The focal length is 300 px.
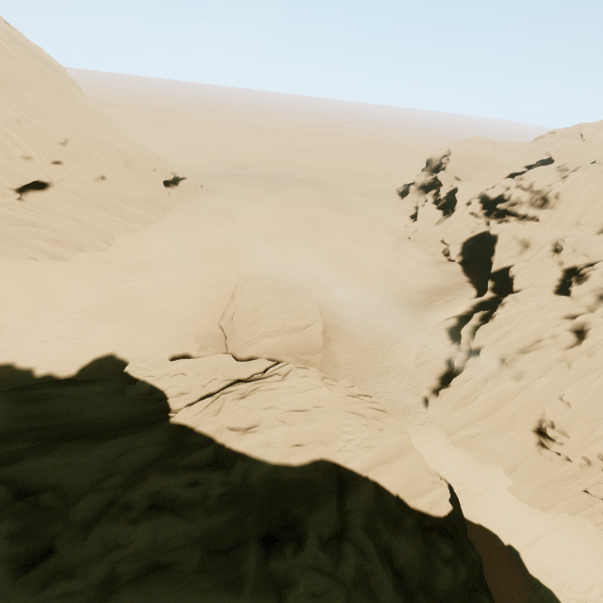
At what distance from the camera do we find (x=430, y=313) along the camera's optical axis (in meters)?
33.8

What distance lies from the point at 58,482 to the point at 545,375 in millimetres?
27383

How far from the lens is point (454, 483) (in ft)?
70.2

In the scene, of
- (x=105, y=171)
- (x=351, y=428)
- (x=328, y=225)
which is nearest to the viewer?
(x=351, y=428)

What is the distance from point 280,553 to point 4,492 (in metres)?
8.16

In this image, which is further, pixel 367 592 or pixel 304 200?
pixel 304 200

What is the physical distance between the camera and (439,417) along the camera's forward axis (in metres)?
23.5

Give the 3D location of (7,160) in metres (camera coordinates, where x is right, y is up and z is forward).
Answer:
(-25.33, 12.12, 25.94)

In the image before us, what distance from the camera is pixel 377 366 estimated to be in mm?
28281

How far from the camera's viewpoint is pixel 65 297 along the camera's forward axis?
2631 cm

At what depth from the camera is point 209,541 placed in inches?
336

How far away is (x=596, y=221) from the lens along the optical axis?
37.1m

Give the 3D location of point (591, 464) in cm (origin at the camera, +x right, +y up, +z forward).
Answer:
(1869, -1055, 1945)

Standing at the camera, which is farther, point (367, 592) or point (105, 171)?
point (105, 171)

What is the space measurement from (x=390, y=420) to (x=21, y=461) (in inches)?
512

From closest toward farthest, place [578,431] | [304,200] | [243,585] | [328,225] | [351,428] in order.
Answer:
[243,585], [351,428], [578,431], [328,225], [304,200]

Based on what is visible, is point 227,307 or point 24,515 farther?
point 227,307

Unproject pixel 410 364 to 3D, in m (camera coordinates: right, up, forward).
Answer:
(10.38, -5.98, 28.77)

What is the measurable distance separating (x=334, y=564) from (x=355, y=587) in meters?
0.70

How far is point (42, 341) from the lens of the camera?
23.7 m

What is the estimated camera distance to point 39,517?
837 cm

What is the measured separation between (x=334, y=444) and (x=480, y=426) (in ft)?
56.7

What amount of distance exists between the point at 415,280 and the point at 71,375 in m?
38.6
